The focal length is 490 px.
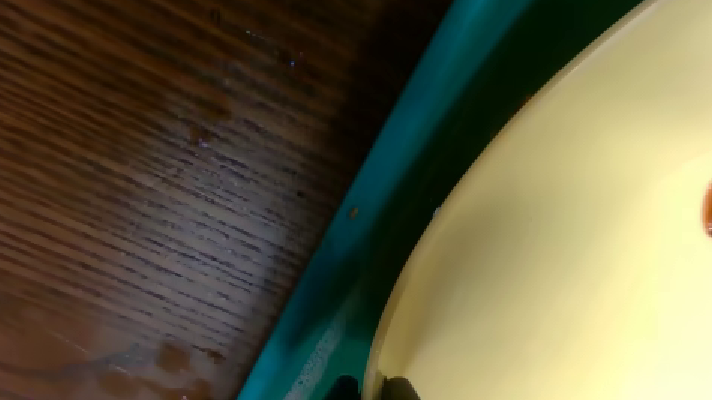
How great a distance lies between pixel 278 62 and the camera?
0.085m

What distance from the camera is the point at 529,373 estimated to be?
102 mm

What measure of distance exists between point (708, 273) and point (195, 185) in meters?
0.103

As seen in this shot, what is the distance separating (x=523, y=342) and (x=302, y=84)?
0.223ft

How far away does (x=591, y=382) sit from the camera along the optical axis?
0.103 m

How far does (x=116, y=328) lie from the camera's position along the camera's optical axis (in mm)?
111

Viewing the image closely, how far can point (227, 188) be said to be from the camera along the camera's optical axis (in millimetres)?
95

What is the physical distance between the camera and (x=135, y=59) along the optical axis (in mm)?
85

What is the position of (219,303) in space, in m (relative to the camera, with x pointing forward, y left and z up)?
(0.107, 0.030, -0.023)

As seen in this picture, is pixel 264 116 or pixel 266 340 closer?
pixel 264 116

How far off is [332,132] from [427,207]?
23mm

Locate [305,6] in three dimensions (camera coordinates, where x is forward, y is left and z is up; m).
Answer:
(0.081, 0.008, 0.031)

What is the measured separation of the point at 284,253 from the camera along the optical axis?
0.101 meters

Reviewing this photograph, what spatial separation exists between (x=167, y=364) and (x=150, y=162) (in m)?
0.051

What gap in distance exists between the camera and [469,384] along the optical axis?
0.334ft

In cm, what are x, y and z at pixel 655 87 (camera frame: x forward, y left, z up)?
(8.1, -5.0, 1.9)

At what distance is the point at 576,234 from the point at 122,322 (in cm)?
9.9

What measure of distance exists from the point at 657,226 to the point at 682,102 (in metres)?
0.024

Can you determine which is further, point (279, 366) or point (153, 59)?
point (279, 366)

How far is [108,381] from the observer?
118 millimetres

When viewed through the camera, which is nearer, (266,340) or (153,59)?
(153,59)
